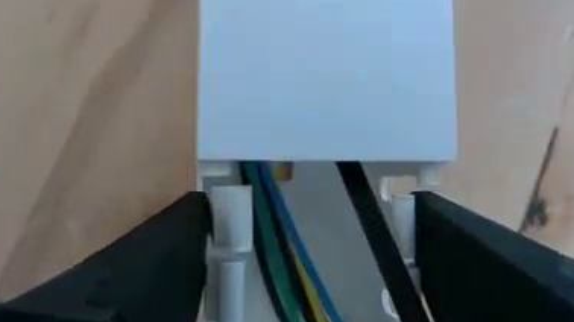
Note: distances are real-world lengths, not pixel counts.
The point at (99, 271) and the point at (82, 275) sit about 0.2 cm from each other.
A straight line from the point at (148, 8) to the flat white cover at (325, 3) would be 6.3 cm long.
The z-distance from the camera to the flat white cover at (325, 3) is 9.6 cm.
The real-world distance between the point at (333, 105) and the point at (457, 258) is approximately 3.4 cm.
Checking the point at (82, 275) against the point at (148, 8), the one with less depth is the point at (82, 275).
